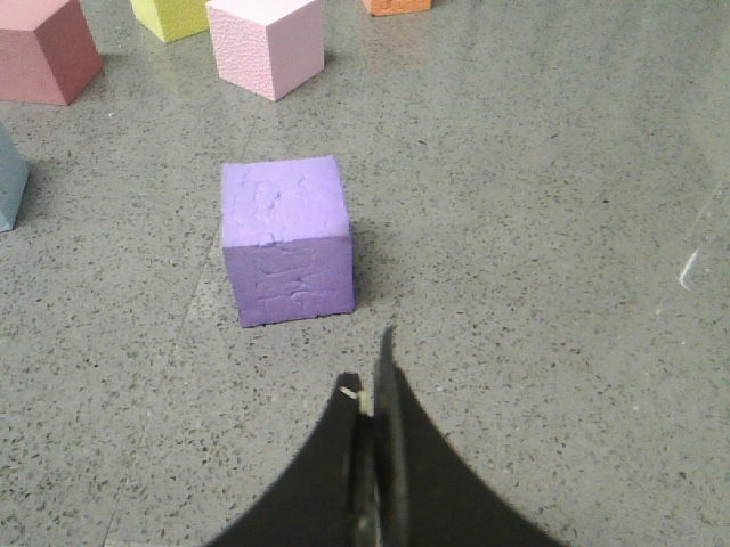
### Looking at this photo, is pixel (587, 455) or pixel (203, 269) farther from where the picture was taken? Answer in a sentence.
Between pixel (587, 455) and pixel (203, 269), the object deeper in the scene is pixel (203, 269).

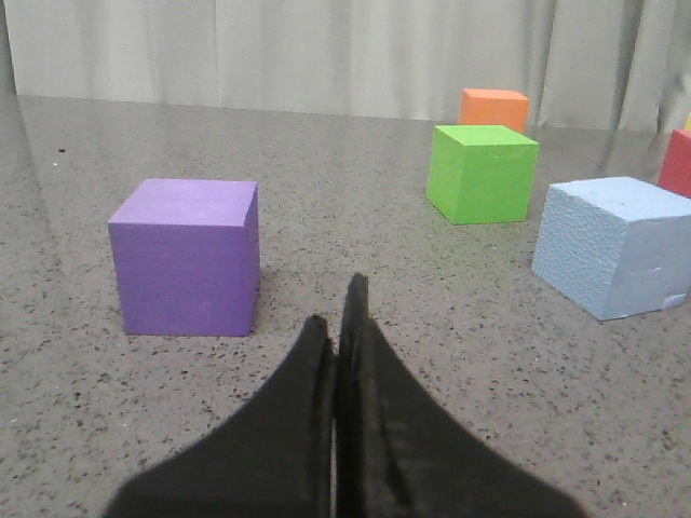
### Looking at this photo, is pixel (420, 233) or pixel (259, 303) farther from where the picture was taken? Answer in a sentence.
Between pixel (420, 233) and pixel (259, 303), the object deeper in the scene is pixel (420, 233).

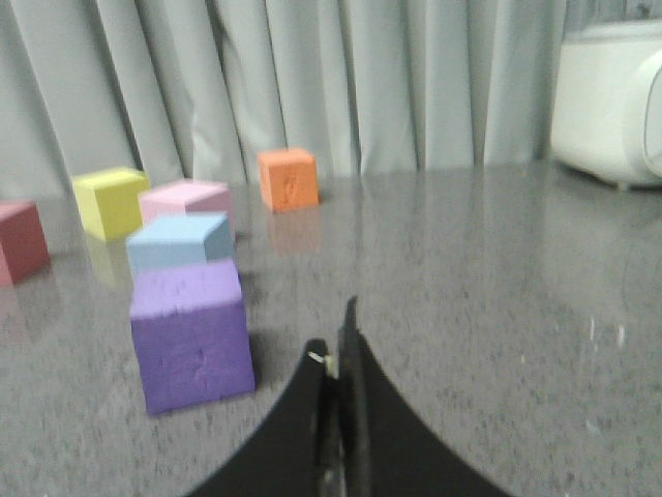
### Looking at this photo, is pixel (613, 51) or pixel (554, 29) farther from where the picture was taken? Answer in a sentence.
Between pixel (613, 51) and pixel (554, 29), the object deeper in the scene is pixel (554, 29).

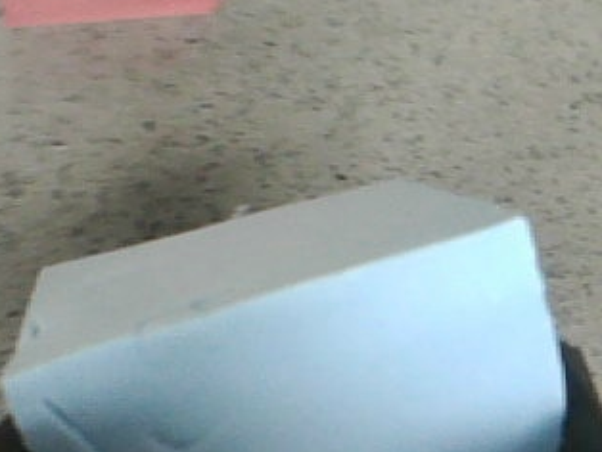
### Looking at this photo, is pixel (487, 223) or pixel (64, 217) farther from where the picture was taken? Answer in a sentence.
Between pixel (487, 223) and pixel (64, 217), the object deeper in the scene is pixel (64, 217).

